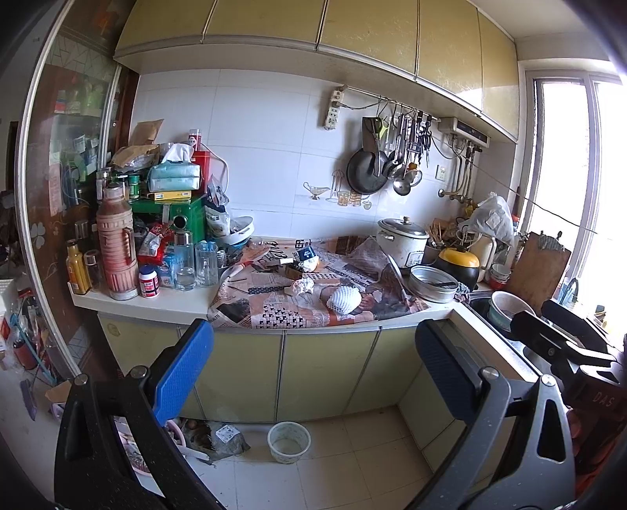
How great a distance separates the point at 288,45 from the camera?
57.8cm

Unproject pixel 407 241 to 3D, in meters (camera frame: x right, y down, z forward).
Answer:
(0.396, -0.044, 0.958)

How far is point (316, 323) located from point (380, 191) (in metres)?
0.784

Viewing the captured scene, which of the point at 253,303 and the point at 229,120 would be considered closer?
the point at 253,303

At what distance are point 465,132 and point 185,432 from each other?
2048 mm

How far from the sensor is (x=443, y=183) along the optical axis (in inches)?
48.01

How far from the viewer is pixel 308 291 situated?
2.593ft

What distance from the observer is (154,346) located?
0.619 metres

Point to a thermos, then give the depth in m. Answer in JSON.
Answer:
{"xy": [116, 243], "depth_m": 0.491}

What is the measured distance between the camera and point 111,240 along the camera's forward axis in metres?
0.478

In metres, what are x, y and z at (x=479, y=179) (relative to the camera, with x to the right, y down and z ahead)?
(1.052, -0.462, 1.211)

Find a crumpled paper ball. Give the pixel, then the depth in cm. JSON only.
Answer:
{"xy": [301, 285], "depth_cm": 74.9}

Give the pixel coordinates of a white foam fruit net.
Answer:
(344, 299)

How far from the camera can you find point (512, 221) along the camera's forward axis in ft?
3.306

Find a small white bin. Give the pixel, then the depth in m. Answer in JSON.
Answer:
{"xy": [289, 441], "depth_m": 0.848}

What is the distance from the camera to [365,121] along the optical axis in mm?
952

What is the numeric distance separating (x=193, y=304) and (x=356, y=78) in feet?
3.371

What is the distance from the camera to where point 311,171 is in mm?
1060

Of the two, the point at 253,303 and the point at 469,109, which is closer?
the point at 253,303

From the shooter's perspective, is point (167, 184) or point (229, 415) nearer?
point (167, 184)

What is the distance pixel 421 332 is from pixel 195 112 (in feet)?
3.716

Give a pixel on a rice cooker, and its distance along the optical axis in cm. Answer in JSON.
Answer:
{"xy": [402, 241], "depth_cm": 96.4}

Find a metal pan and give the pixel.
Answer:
(433,283)
